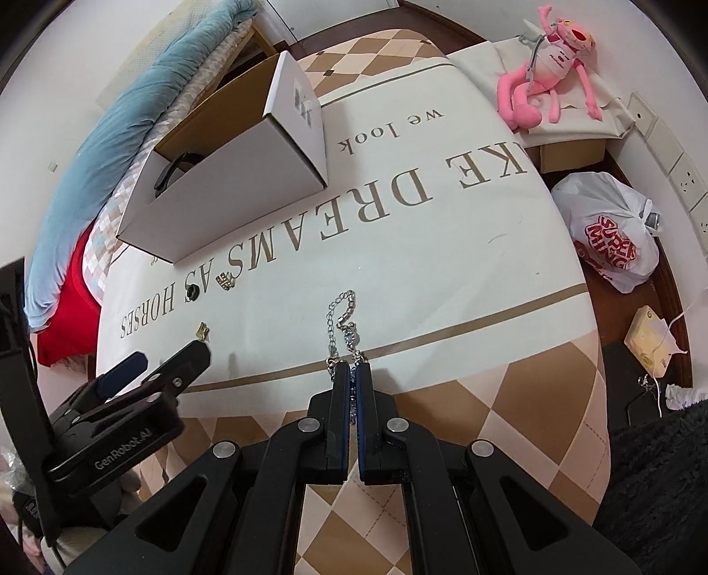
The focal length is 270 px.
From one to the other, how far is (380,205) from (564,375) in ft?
0.449

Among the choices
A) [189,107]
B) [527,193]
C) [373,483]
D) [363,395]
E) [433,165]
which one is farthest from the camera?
[189,107]

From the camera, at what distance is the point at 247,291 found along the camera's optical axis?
0.578ft

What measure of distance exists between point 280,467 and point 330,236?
0.430 ft

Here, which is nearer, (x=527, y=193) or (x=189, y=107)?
(x=527, y=193)

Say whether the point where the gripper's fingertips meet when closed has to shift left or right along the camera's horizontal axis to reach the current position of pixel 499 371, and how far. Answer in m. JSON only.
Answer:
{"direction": "right", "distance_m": 0.066}

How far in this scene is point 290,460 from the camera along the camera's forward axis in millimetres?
63

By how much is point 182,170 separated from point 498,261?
32.0 centimetres

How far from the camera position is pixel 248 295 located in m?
0.175

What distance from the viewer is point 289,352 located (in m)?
0.152

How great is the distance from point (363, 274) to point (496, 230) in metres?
0.076

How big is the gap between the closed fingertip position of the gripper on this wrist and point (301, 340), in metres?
0.039

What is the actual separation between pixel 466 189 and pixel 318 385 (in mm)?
137

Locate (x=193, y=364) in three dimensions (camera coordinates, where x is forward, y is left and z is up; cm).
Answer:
(13.6, 9.2, -3.7)

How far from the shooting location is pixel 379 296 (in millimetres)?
140

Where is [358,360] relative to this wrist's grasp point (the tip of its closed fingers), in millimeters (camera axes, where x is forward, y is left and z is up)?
(7, -2, 7)

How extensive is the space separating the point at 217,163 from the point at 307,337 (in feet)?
0.382

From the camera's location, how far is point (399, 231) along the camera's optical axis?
145 millimetres

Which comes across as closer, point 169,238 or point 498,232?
point 498,232

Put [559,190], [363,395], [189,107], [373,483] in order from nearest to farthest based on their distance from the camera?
[373,483] < [363,395] < [559,190] < [189,107]

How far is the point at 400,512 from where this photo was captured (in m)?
0.105

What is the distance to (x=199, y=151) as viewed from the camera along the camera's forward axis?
8.86 inches

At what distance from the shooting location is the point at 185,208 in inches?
6.32

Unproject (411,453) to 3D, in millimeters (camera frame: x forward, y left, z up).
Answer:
(66, -16, -42)

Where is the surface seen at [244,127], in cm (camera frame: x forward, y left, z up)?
(21.4, 10.6, 17.1)

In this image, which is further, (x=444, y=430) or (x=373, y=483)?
(x=444, y=430)

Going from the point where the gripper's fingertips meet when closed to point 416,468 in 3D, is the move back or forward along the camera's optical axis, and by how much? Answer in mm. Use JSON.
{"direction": "back", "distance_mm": 69}
